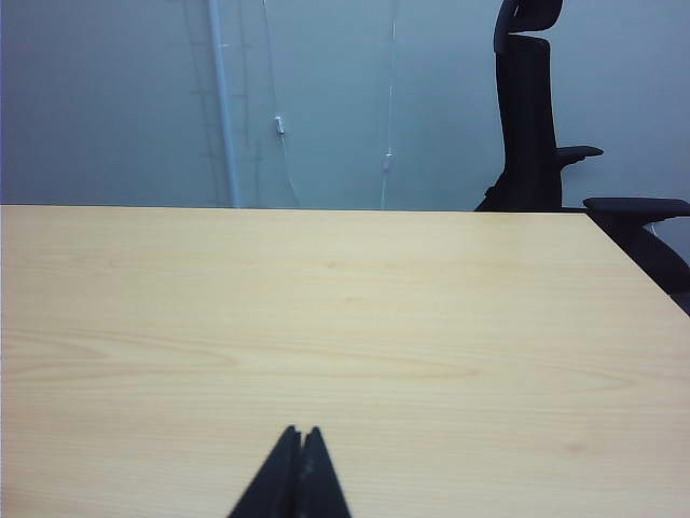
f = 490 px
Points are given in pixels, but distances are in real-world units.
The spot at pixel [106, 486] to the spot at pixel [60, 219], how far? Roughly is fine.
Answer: That's roughly 532mm.
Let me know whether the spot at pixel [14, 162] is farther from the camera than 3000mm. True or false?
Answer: False.
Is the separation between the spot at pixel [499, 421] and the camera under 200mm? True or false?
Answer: False.
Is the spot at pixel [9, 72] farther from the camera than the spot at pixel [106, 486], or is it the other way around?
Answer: Probably the spot at pixel [9, 72].
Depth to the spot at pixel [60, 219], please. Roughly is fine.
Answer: The spot at pixel [60, 219] sits about 710mm away.
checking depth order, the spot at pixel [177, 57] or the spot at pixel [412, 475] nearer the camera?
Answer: That's the spot at pixel [412, 475].
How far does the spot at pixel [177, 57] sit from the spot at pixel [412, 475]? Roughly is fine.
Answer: Just about 1865mm.
